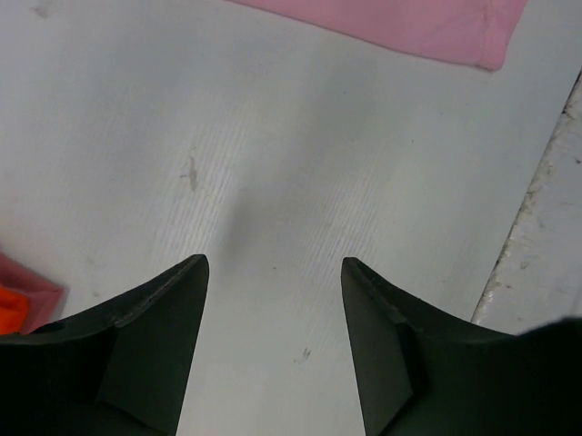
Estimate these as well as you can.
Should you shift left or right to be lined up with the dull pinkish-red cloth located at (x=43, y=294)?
Left.
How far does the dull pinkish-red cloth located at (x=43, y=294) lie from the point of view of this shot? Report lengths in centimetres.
~27 cm.
